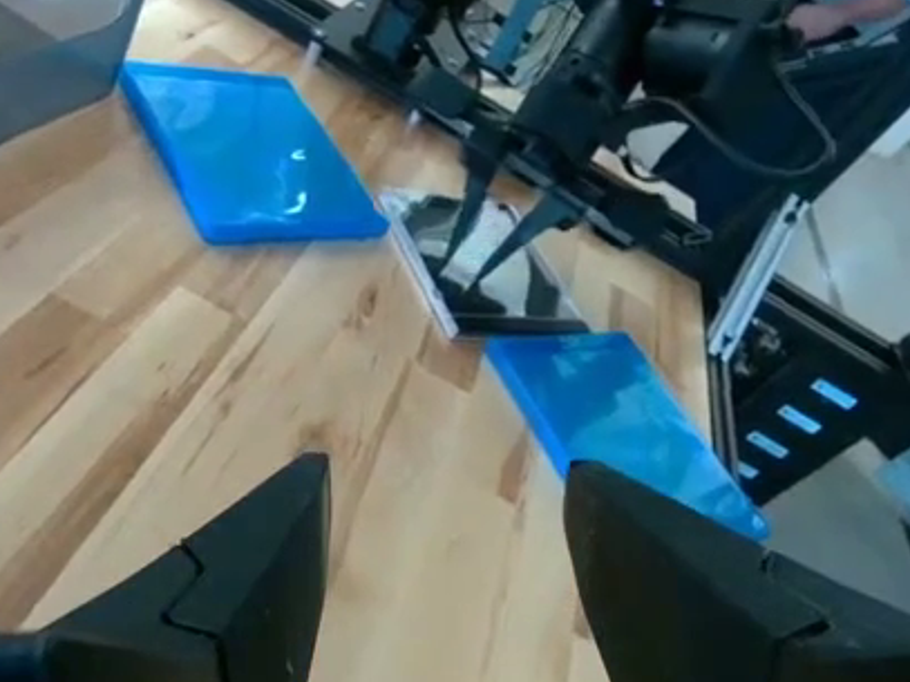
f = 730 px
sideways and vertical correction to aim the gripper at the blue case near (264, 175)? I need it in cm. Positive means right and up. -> (-10.3, +1.0)
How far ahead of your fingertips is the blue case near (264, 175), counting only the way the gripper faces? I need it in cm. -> 41.7
